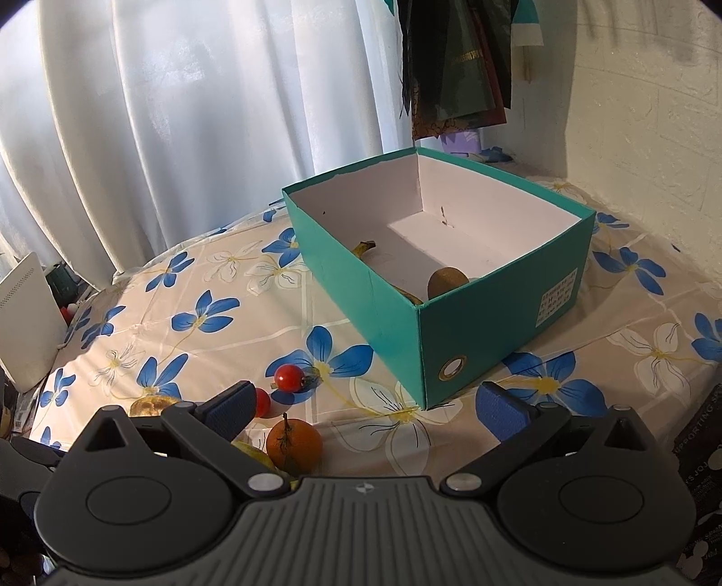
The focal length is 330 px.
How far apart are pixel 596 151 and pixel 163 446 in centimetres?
63.5

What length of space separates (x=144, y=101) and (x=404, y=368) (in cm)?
63.6

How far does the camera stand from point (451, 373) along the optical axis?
241 millimetres

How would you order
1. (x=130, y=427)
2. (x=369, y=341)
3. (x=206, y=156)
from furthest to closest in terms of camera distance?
(x=206, y=156), (x=369, y=341), (x=130, y=427)

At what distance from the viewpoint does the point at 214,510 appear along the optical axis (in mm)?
45

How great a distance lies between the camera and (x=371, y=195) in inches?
18.11

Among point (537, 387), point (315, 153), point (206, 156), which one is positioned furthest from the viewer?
point (315, 153)

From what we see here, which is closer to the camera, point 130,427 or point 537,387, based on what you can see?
point 130,427

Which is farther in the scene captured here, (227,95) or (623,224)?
(227,95)

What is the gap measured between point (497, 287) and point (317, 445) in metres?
0.166

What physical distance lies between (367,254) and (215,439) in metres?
0.388

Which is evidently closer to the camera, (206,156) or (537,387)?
(537,387)

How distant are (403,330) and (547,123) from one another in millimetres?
555

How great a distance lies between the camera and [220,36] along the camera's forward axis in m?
0.432

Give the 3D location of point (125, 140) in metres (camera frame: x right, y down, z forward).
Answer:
(-0.461, -0.314, 0.471)

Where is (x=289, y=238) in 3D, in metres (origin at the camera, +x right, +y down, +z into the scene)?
(-0.121, -0.104, 0.524)

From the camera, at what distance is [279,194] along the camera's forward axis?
2.232ft

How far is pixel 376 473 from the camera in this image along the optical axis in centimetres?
22.5

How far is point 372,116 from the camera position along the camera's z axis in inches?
24.42

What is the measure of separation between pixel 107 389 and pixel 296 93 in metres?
0.608

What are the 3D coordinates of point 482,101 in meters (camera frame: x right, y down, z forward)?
(0.157, -0.272, 0.375)

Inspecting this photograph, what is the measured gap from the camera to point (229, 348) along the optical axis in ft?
1.164

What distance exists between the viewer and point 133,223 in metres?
0.578
